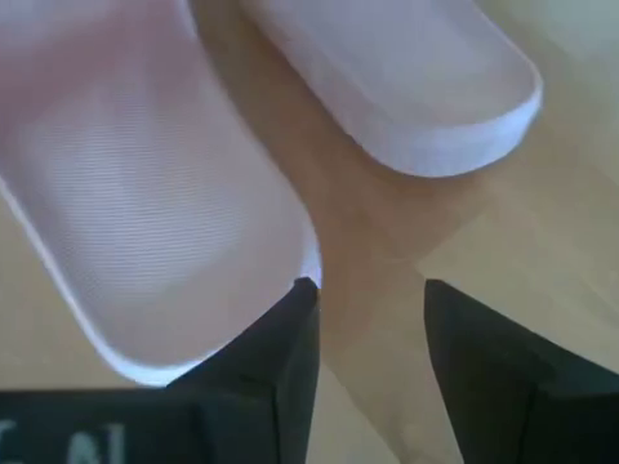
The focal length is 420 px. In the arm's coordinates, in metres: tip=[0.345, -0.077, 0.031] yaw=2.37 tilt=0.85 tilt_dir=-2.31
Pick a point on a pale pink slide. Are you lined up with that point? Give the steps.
Pale pink slide: at (426, 84)
Where the gripper would land if it went straight down: (375, 342)
Error right in the image: about 0.023 m
Error up in the image: about 0.099 m
Image right, in the arm's axes = (cos(yaw), sin(yaw)) = (cos(2.37), sin(2.37)) = (-0.717, 0.697)
Image up, in the arm's axes = (-sin(yaw), cos(yaw)) = (-0.697, -0.717)
Move = error right * image right + error up * image up = 0.023 * (-0.717, 0.697) + 0.099 * (-0.697, -0.717) = (-0.085, -0.055) m
Target = tip + move = (0.345, -0.077) + (-0.085, -0.055) = (0.260, -0.132) m
Length of the move = sqrt((-0.085)^2 + (-0.055)^2) = 0.101 m
Lined up (within 0.02 m)? 0.101 >= 0.02, so no
